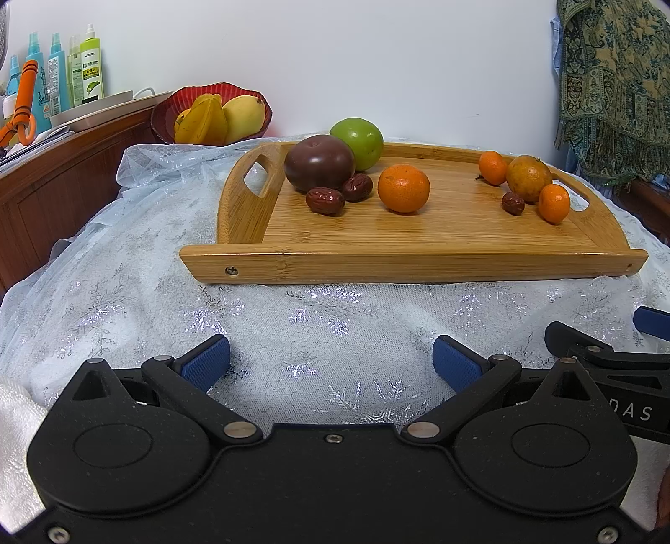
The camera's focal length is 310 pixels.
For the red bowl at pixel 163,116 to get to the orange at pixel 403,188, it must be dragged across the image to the right.
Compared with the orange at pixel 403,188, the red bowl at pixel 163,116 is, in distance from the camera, farther.
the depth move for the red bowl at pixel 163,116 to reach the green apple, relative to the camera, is closer
